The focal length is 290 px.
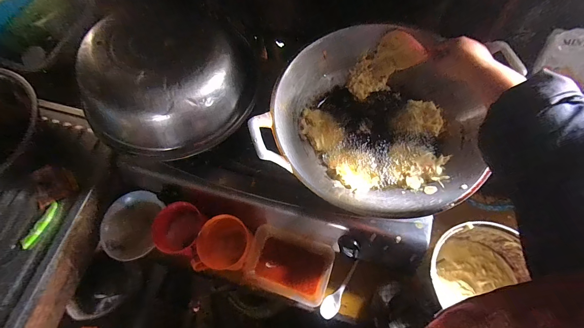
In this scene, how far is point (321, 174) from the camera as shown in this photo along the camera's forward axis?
53.2 centimetres

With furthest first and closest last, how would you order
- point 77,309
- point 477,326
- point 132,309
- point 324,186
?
point 132,309 > point 77,309 > point 324,186 > point 477,326

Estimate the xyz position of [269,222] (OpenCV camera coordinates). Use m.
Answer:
(-0.048, 0.128, 0.633)

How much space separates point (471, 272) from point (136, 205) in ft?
2.51

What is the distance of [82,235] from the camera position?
63.4 centimetres

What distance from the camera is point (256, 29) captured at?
947 mm

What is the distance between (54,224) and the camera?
60.4 cm

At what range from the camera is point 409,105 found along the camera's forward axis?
61.1cm

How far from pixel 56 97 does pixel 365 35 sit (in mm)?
755

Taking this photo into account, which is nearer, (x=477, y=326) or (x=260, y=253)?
(x=477, y=326)

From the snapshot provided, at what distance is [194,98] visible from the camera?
0.50m

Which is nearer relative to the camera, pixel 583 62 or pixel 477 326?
pixel 477 326

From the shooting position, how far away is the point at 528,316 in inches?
10.71

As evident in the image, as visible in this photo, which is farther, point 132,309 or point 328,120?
point 132,309

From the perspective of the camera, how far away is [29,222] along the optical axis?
2.012 ft

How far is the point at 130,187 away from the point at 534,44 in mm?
969

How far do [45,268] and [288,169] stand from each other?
52.5 centimetres

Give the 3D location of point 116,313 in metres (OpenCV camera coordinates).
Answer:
(-0.704, 0.598, 1.166)

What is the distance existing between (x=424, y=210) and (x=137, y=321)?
1.28 metres

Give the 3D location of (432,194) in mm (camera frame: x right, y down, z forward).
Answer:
(240, 52, 497)

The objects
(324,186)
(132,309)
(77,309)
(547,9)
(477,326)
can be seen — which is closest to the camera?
(477,326)

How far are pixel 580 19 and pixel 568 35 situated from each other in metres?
0.10

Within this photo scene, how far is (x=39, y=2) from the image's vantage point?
0.69 meters
